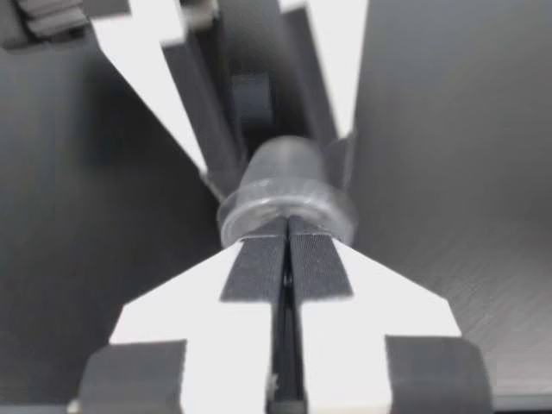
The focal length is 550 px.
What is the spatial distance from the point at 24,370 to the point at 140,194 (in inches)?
2.86

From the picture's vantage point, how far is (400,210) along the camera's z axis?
0.717 feet

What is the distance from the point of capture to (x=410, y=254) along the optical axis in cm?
21.4

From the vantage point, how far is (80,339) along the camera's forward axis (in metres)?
0.19

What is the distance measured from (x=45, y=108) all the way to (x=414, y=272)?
6.19 inches

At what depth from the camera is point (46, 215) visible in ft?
0.67

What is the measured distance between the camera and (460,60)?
0.24m

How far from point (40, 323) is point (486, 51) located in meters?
0.21

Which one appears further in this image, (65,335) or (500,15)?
(500,15)

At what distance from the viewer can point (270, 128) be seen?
0.729 feet

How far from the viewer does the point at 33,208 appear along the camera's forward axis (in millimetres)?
204

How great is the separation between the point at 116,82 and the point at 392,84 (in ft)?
0.37

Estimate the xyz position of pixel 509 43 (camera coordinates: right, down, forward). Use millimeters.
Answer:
(96, -71, 244)

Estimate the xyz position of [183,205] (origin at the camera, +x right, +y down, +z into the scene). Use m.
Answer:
(-0.042, 0.001, 0.210)

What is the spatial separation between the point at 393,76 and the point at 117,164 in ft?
0.39

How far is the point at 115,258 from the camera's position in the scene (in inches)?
7.95

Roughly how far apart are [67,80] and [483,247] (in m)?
0.18

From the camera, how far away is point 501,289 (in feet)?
0.70

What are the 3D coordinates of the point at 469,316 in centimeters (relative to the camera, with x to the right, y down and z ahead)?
(6.7, 4.3, 20.9)

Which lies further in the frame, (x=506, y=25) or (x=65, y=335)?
(x=506, y=25)
